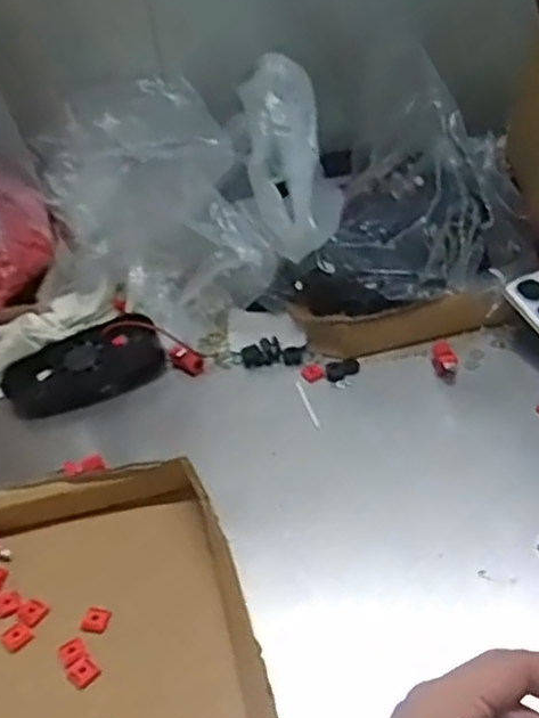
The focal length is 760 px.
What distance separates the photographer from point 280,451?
527mm

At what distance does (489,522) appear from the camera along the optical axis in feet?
1.55

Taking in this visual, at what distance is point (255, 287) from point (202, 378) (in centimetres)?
8.9

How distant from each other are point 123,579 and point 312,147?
34.2 centimetres

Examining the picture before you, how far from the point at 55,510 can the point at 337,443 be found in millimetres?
189

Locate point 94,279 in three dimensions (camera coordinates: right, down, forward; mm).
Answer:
(-142, -61, 668)

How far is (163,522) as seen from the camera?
46.1 centimetres

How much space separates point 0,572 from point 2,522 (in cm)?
3.1

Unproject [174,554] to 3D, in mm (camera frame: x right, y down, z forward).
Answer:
(-55, 116, 446)

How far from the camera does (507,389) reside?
1.816ft

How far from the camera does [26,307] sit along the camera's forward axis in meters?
0.62

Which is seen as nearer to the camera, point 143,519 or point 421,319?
point 143,519

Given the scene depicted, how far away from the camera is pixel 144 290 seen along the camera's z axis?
2.097 feet

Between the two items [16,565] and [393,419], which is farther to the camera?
[393,419]

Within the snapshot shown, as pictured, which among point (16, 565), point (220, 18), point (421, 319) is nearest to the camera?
point (16, 565)

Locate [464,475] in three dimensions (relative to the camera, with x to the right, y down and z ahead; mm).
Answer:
(136, 81, 510)

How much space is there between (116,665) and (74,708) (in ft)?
0.10

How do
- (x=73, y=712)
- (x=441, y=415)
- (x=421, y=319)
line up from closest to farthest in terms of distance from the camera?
1. (x=73, y=712)
2. (x=441, y=415)
3. (x=421, y=319)

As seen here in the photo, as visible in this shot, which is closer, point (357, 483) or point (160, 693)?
point (160, 693)

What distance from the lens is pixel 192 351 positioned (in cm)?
59.4

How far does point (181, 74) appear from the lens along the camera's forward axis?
2.460ft

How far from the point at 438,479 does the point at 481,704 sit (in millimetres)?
242

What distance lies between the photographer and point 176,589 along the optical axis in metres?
0.43
